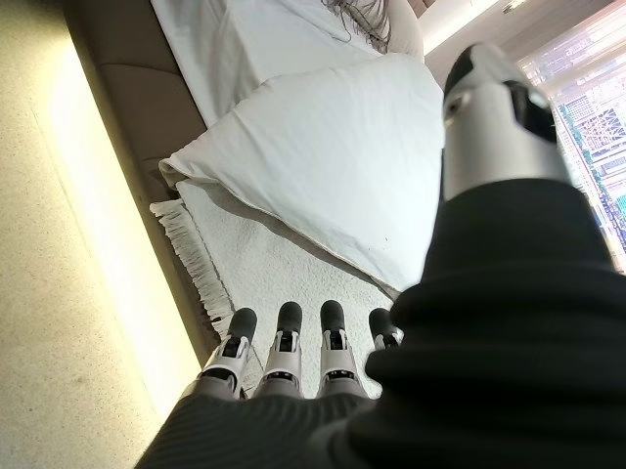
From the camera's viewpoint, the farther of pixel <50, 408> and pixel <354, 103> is pixel <354, 103>.
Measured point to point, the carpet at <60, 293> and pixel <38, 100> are 42.4 centimetres apart.
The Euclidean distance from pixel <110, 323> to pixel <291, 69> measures 67.8 centimetres.
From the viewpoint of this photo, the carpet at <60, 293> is 56.0 centimetres away.
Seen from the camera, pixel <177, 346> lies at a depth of 66.0 centimetres.
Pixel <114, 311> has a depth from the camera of 61.1 centimetres.
